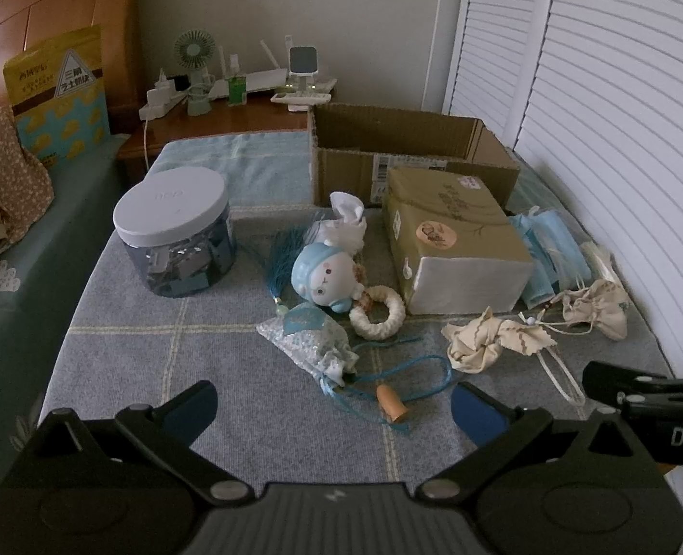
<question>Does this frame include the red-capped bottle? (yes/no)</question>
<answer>No.</answer>
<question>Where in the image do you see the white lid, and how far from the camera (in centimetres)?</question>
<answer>[175, 231], 23 centimeters</answer>
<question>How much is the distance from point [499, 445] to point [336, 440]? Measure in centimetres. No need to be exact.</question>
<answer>It's about 15 centimeters.</answer>
